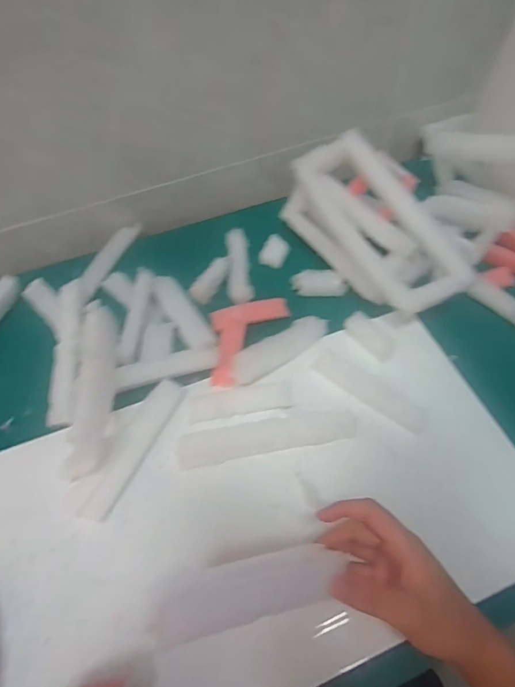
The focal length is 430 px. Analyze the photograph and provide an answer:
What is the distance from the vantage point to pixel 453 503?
40.1 cm

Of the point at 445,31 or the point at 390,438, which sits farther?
the point at 445,31

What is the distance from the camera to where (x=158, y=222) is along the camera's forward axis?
0.694 m

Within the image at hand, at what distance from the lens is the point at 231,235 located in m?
0.612

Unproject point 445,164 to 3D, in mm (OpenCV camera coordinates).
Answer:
(286, -271, 642)

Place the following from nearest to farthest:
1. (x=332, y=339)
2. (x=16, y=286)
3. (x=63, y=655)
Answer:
1. (x=63, y=655)
2. (x=332, y=339)
3. (x=16, y=286)

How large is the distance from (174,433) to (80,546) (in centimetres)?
12.9

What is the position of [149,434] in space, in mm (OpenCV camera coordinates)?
(-111, 94, 453)

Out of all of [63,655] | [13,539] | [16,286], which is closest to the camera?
[63,655]

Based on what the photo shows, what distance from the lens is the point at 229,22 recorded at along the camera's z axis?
1.760ft

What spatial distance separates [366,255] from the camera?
51.8 cm

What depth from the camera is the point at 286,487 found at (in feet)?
1.365

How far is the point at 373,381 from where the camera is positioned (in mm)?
469

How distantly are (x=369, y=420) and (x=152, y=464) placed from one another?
228 millimetres

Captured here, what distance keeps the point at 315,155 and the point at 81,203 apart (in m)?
0.342

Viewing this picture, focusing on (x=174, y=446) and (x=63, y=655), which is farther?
(x=174, y=446)

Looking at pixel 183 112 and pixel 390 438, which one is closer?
pixel 390 438

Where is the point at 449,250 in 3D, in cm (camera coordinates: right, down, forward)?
(22.2, -10.8, 48.7)

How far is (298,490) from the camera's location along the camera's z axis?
416mm

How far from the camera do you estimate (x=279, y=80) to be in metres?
0.607

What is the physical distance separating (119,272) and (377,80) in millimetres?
481

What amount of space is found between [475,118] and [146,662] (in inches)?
28.87

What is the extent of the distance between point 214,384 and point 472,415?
27.4 cm
